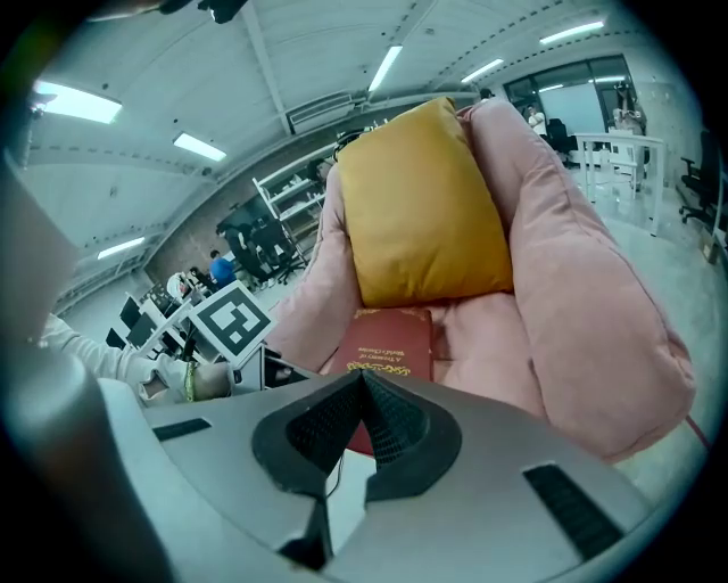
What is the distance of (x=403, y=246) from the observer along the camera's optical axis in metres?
0.346

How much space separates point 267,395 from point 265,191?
151.61 inches

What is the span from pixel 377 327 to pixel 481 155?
0.465 m

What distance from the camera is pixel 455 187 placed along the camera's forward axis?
0.913ft

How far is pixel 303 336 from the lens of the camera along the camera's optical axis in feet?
1.055

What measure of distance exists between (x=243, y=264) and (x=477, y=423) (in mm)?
3714

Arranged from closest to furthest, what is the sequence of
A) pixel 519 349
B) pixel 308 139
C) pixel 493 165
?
pixel 519 349, pixel 493 165, pixel 308 139

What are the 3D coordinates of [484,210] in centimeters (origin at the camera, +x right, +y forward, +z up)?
(22.5, 26.8, 14.9)

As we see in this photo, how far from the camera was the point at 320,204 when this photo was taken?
307.6cm

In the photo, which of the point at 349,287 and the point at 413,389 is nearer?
the point at 413,389

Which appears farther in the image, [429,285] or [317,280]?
[317,280]

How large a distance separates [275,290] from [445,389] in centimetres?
291.0

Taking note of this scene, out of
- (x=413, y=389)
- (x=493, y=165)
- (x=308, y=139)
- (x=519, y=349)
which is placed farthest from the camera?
(x=308, y=139)

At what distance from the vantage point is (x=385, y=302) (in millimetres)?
414

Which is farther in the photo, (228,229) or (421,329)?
(228,229)

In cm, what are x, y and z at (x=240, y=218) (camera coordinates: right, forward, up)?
(-250.3, 290.8, 144.8)

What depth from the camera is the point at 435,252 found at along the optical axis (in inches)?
12.46

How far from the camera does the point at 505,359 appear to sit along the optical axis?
0.655 feet

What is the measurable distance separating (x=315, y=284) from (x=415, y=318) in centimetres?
23.5

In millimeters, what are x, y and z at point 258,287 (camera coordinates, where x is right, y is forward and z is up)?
(-2074, 3088, 37)

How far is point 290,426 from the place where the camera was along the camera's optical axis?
5.2cm

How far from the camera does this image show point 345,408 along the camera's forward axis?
8.6 cm

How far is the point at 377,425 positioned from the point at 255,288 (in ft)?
12.260
